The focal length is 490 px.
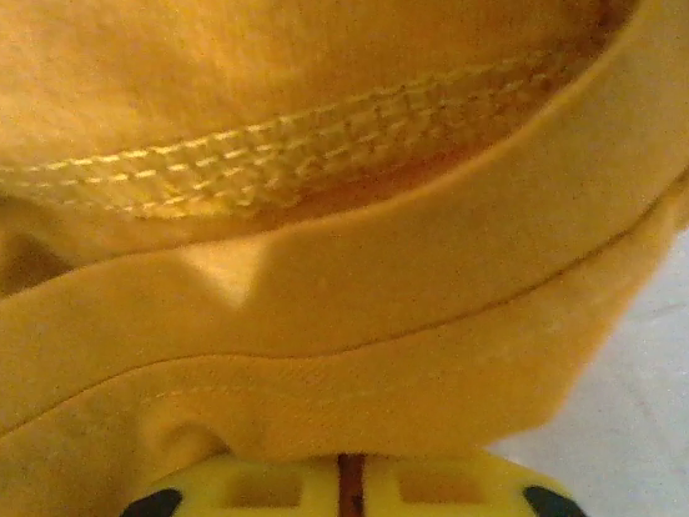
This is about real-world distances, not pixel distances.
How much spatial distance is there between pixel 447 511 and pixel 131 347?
0.048 metres

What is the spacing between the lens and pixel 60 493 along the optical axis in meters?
0.071

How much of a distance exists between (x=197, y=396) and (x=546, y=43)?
7.3 cm

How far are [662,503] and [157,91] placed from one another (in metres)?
0.112

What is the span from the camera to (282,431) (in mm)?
70

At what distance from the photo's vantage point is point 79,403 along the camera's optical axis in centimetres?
7.1

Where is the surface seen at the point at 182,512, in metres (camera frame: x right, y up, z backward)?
(-0.020, -0.032, -0.061)

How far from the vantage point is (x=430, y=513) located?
61 millimetres

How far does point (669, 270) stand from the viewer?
0.077 m

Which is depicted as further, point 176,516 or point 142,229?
point 142,229

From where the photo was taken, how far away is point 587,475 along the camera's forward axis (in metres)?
0.088

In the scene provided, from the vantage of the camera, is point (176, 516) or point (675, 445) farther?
point (675, 445)

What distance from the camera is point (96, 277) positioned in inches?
2.80

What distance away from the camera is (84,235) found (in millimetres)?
83

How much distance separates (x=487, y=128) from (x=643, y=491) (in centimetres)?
7.0

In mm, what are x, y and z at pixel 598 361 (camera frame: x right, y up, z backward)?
(43, -17, -83)

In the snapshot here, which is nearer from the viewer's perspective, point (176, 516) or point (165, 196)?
point (176, 516)

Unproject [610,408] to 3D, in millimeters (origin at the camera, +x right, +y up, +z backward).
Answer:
(46, -26, -84)

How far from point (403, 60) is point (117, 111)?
0.046 metres

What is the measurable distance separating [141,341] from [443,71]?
0.197 feet

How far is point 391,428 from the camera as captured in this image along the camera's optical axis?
69 millimetres
